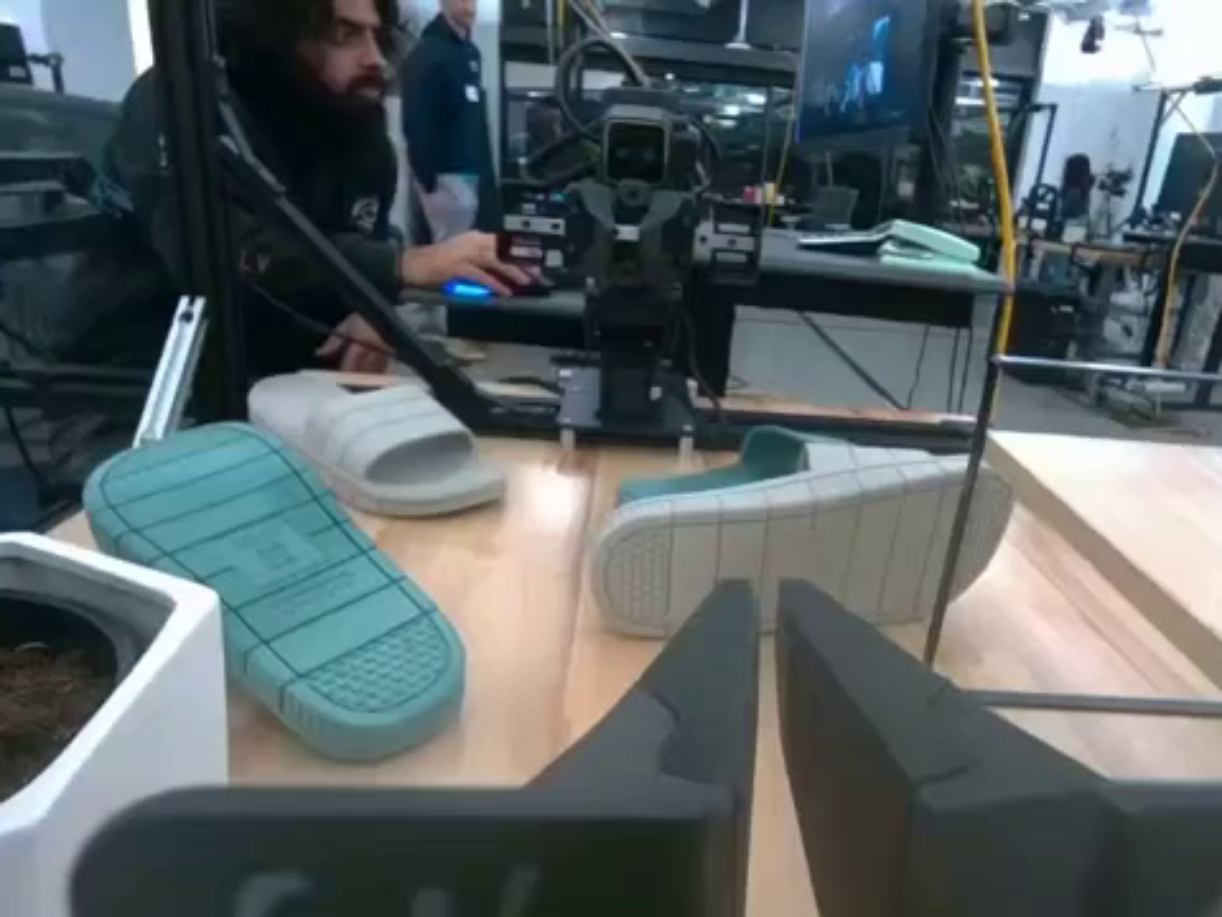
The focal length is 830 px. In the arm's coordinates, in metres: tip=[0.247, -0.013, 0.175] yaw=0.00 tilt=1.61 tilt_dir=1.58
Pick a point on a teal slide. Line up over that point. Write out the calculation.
Teal slide: pixel (212, 508)
Spot straight below the gripper: (741, 910)
Gap right in the picture ≈ -0.252 m
Gap up in the picture ≈ 0.291 m
Picture right, in the arm's axes = (cos(yaw), sin(yaw)) = (cos(0.00), sin(0.00)) = (1.000, 0.000)
Picture up, in the arm's axes = (-sin(yaw), cos(yaw)) = (0.000, 1.000)
Move = gap right × picture right + gap up × picture up = -0.252 × (1.000, 0.000) + 0.291 × (0.000, 1.000) = (-0.252, 0.291) m
Target = tip + move = (0.247, -0.013) + (-0.252, 0.291) = (-0.005, 0.278) m
Length of the move = √((-0.252)² + 0.291²) = 0.385 m
Lined up before moving (within 0.02 m)? 0.385 ≥ 0.02, so no
